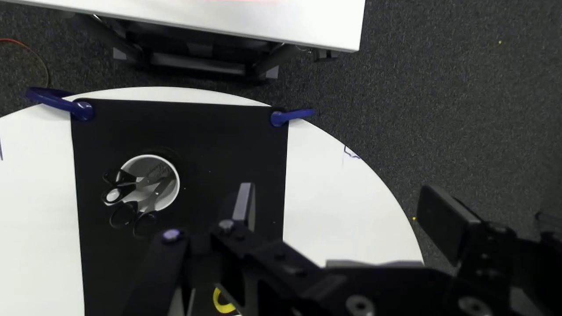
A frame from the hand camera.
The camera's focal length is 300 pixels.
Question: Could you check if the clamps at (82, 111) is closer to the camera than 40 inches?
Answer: Yep

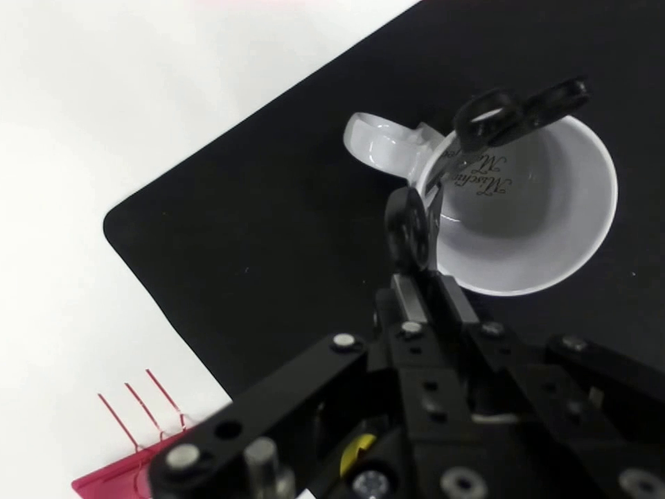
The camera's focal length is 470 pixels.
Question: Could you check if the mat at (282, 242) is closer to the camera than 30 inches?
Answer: Yep

